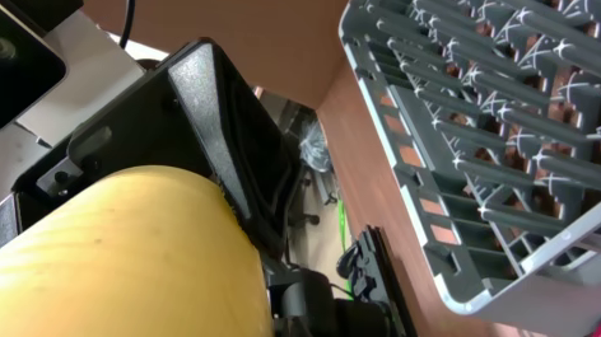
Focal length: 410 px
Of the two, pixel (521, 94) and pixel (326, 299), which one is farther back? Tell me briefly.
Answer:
The more distant is pixel (326, 299).
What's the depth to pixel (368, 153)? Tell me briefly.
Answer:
It's about 664 mm away.
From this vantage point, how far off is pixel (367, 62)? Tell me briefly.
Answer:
It's roughly 552 mm from the lens.
